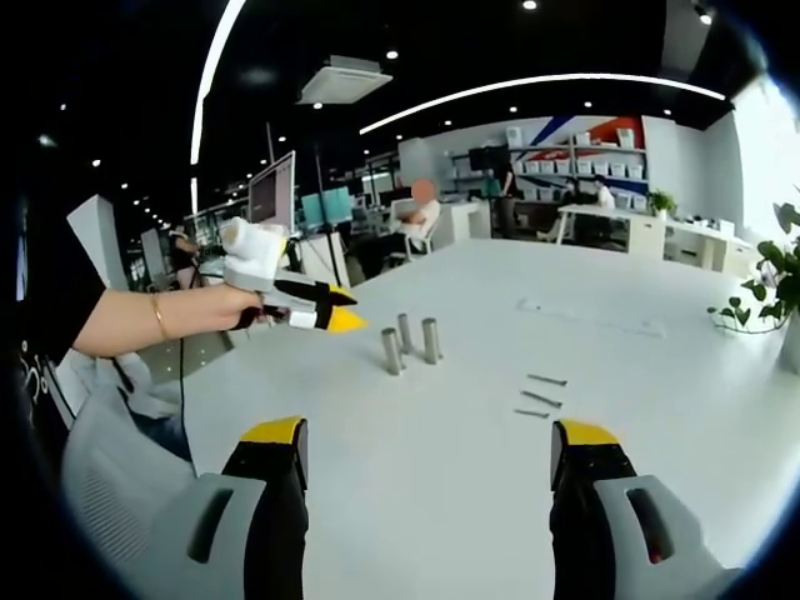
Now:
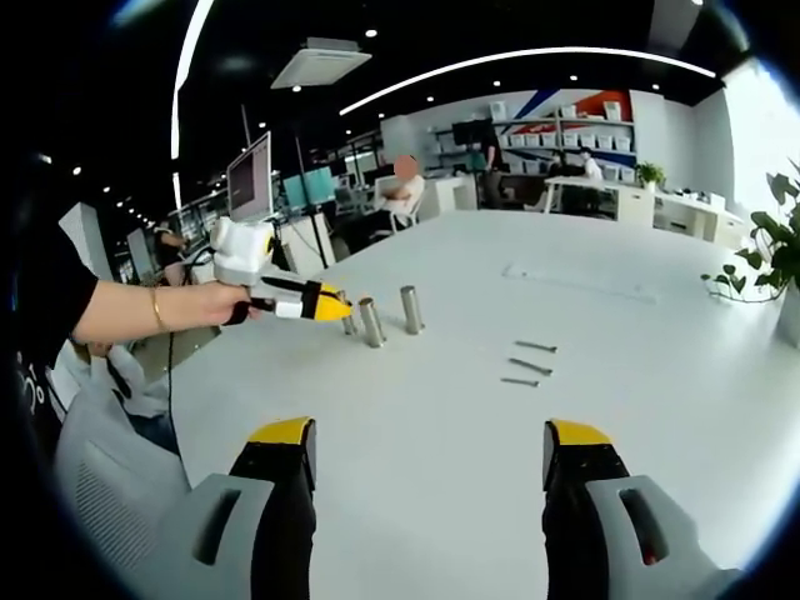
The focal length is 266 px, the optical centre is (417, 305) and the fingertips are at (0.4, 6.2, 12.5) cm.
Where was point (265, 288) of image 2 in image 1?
[279, 295]
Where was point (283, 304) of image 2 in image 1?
[296, 313]
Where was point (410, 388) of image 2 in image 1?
[427, 415]
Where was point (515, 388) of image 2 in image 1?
[526, 420]
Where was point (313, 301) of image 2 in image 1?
[326, 312]
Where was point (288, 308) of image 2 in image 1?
[301, 317]
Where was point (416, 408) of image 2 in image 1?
[432, 434]
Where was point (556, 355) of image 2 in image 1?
[566, 388]
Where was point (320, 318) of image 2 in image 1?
[333, 329]
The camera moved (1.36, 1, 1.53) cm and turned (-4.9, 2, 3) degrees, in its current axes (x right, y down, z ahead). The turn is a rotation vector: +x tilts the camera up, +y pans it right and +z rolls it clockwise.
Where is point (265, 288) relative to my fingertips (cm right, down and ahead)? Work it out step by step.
In image 1: (279, 295)
Lens distortion: too large to triangulate
Depth: about 27.6 cm
Right of the camera: about -17.9 cm
Down from the camera: about -2.1 cm
Offset = (right, down, depth) - fingertips = (-17.9, -2.1, 27.6) - (0.4, 6.2, 12.5) = (-18.3, -8.3, 15.1) cm
Between the fingers? no
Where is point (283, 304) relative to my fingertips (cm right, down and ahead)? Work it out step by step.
In image 1: (296, 313)
Lens distortion: too large to triangulate
Depth: about 27.5 cm
Right of the camera: about -15.3 cm
Down from the camera: about -0.2 cm
Offset = (right, down, depth) - fingertips = (-15.3, -0.2, 27.5) - (0.4, 6.2, 12.5) = (-15.7, -6.4, 15.0) cm
Between the fingers? no
